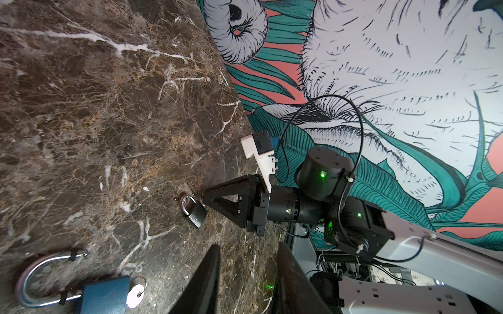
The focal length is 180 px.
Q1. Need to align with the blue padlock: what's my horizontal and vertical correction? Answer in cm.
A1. Left: 13.7 cm, down: 10.6 cm.

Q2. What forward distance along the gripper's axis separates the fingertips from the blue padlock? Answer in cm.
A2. 3.3 cm.

